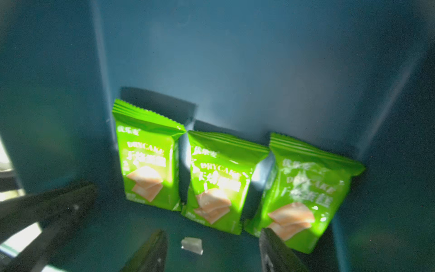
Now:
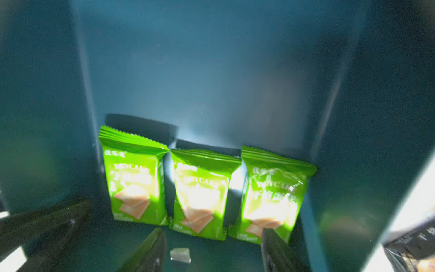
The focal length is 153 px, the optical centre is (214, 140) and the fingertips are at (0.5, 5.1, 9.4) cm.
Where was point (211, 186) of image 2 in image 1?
[231, 176]
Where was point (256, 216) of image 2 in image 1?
[279, 214]
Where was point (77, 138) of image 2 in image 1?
[90, 112]
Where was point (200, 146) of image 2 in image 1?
[221, 130]
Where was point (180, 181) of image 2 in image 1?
[196, 167]
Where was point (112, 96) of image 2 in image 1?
[127, 67]
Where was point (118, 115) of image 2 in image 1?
[134, 89]
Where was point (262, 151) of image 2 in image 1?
[295, 140]
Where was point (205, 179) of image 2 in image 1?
[224, 167]
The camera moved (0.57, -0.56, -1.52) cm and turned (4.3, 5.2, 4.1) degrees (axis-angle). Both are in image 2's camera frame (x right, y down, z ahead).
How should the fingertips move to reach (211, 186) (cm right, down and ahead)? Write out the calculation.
In image 1: (231, 176)
Lens distortion: small, but non-square pixels can throw off triangulation
Depth by eye ≈ 10.7 cm
Right of the camera ≈ -0.2 cm
Down from the camera ≈ 3.0 cm
From the fingertips = (right, down, depth) − fingertips = (-0.2, 3.0, 10.7) − (0.5, 5.1, 9.4) = (-0.7, -2.1, 1.3) cm
Is that point where the fingertips would close? no
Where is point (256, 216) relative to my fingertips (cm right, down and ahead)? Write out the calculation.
In image 1: (279, 214)
Lens distortion: small
Corrected for the turn = (279, 214) rotated by (-4.3, -5.2, -4.1) degrees = (271, 221)
Disparity in x = 271 − 256 = 15 px
Pixels from centre = 271 − 214 = 57 px
Depth = (focal length × move right − pixels from centre × move ahead) / disparity = (153 × 0.57 − 57 × (-1.52)) / 15 = (87.21 − (-86.64)) / 15 = 173.85 / 15 = 11.6 cm
Right of the camera ≈ 3.2 cm
Down from the camera ≈ 5.3 cm
From the fingertips = (right, down, depth) − fingertips = (3.2, 5.3, 11.6) − (0.5, 5.1, 9.4) = (2.7, 0.2, 2.2) cm
Is that point where the fingertips would close? no
